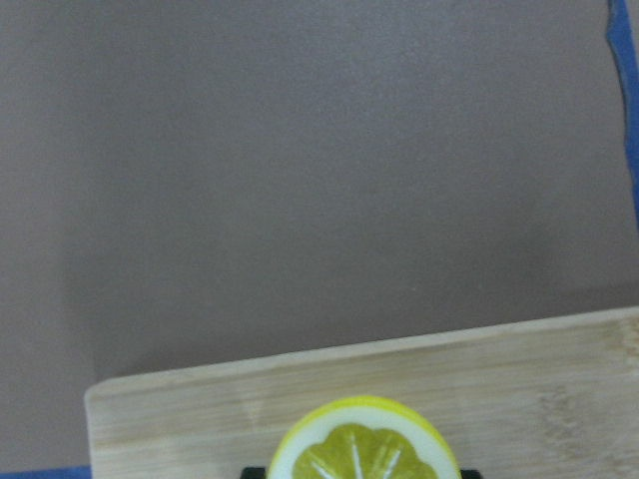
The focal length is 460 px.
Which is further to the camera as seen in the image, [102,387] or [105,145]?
[105,145]

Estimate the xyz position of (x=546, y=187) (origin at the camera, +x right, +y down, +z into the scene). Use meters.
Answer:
(0.084, -0.019, 0.172)

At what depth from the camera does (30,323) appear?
18.0cm

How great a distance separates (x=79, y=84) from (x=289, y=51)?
3.39 inches

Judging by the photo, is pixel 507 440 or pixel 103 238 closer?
pixel 507 440

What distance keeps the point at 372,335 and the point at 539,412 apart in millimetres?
59

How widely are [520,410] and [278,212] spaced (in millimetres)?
108

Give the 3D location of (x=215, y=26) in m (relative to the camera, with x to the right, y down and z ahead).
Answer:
(-0.042, -0.085, 0.185)

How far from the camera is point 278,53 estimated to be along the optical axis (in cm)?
18.3

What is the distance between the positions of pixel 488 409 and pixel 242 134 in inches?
5.21

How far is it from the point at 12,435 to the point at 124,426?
57 millimetres

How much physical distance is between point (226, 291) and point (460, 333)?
0.086m

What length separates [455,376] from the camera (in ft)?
0.496

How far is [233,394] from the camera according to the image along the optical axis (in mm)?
156

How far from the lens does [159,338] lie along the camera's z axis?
176mm

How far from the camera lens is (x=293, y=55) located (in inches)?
7.17

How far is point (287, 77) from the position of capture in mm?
181

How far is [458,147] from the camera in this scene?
0.175 meters

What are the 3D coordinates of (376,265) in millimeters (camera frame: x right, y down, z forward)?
(21, 10, 173)

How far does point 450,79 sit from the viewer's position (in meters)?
0.177
